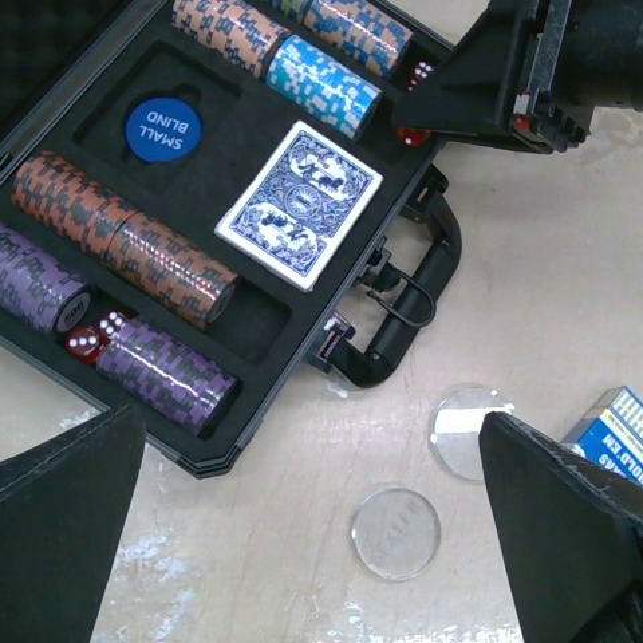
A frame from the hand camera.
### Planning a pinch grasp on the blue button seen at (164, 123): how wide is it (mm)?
Approximately 48 mm

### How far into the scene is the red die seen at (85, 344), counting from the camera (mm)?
Approximately 329 mm

